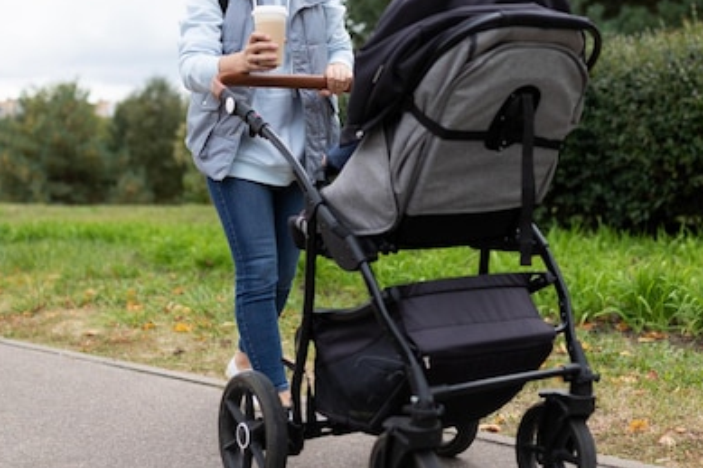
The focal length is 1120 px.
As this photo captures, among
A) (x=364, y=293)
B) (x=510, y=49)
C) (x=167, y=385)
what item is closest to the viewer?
(x=510, y=49)

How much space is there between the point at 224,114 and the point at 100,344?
3.03 meters

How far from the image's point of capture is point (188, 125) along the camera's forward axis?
415cm

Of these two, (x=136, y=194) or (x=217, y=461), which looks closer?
(x=217, y=461)

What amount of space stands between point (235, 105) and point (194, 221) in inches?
426

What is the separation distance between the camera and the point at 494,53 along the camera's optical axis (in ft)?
10.2

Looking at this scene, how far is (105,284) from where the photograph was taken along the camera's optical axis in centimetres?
864

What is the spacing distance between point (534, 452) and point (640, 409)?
3.65 ft

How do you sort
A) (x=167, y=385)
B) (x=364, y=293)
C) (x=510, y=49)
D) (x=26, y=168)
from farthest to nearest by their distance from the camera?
(x=26, y=168), (x=364, y=293), (x=167, y=385), (x=510, y=49)

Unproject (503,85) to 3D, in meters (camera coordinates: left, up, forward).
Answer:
(-0.43, 0.42, 3.16)

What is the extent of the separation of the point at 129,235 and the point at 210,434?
713 cm

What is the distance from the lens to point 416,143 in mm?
3218

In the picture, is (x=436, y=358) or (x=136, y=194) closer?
(x=436, y=358)

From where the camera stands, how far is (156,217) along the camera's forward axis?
15.8 metres

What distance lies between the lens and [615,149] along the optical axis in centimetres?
941

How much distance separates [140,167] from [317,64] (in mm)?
49201

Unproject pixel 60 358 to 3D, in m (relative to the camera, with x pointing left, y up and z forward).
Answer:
(1.59, -0.68, 6.26)

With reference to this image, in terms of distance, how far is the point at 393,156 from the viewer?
3.30 m

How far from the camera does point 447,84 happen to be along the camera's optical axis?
3.12 meters

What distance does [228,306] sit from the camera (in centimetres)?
736

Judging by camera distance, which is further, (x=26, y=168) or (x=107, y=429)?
(x=26, y=168)

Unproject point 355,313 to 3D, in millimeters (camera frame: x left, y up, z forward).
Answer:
(-12, -245, 3464)

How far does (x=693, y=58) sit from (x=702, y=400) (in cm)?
480
